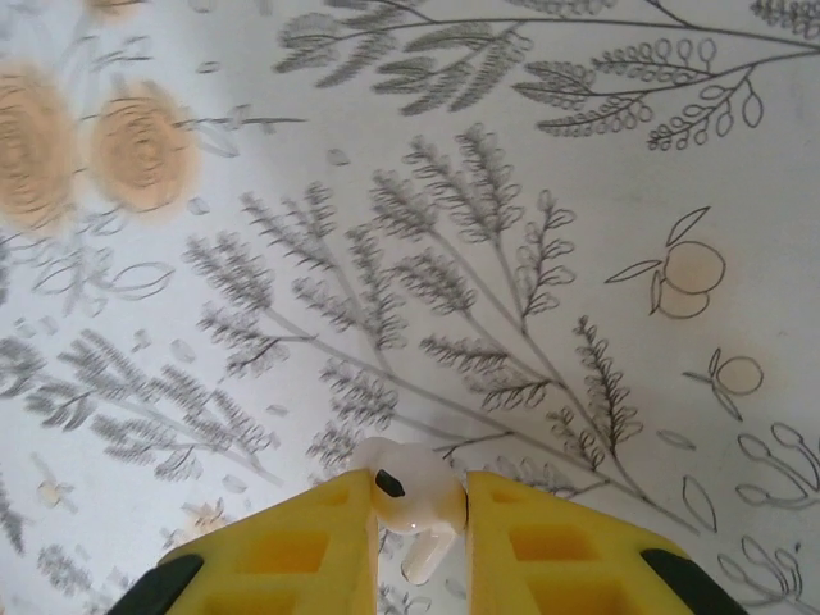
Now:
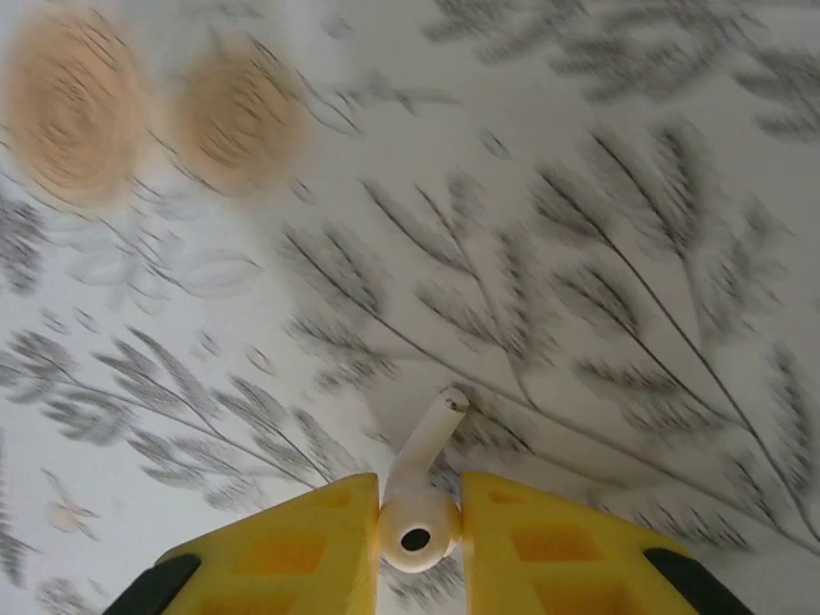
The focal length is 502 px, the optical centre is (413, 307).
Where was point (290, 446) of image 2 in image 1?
[212, 421]
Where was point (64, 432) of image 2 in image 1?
[40, 420]
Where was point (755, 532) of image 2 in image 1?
[578, 476]
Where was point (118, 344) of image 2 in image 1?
[73, 343]
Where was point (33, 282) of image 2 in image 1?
[5, 294]
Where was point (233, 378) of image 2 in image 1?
[164, 367]
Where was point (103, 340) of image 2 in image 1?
[61, 340]
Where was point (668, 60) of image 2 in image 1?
[461, 75]
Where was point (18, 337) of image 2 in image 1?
out of view
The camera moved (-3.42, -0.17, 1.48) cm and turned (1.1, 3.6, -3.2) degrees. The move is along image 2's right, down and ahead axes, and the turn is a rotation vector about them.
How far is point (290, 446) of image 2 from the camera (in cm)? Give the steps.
In image 1: (212, 421)
Lens distortion: small
Corrected for the turn = (212, 421) rotated by (-1.1, -3.6, 3.2) degrees = (167, 422)
Shift in x = 167 − 290 = -123 px
Pixels from centre = 167 − 413 = -246 px
Depth = (focal length × move right − pixels from centre × move ahead) ÷ shift = (502 × (-3.42) − (-246) × 1.48) ÷ (-123) = (-1716.84 − (-364.08)) ÷ (-123) = -1352.76 ÷ (-123) = 11.0 cm
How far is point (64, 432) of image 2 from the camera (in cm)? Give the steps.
In image 1: (40, 420)
Lens distortion: small
Corrected for the turn = (40, 420) rotated by (-1.1, -3.6, 3.2) degrees = (-20, 413)
Shift in x = -20 − 64 = -84 px
Pixels from centre = -20 − 413 = -433 px
Depth = (focal length × move right − pixels from centre × move ahead) ÷ shift = (502 × (-3.42) − (-433) × 1.48) ÷ (-84) = (-1716.84 − (-640.84)) ÷ (-84) = -1076 ÷ (-84) = 12.8 cm
